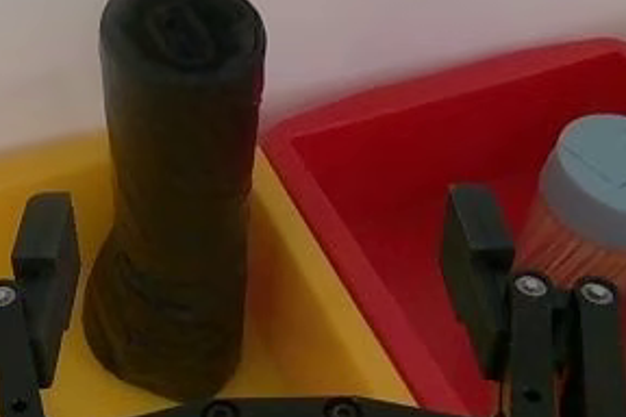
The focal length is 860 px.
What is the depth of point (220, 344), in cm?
30.4
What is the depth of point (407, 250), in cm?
38.1
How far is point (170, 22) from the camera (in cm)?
22.3
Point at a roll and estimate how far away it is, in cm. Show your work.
Position in the image: (174, 181)
Endpoints: (112, 182), (251, 190)
Apparent size = √((251 - 112)² + (190 - 182)²) = 139 px
Real size ≈ 4.0 cm
Depth = focal length × real size / apparent size = 860 × 4.0 / 139 = 24.7 cm
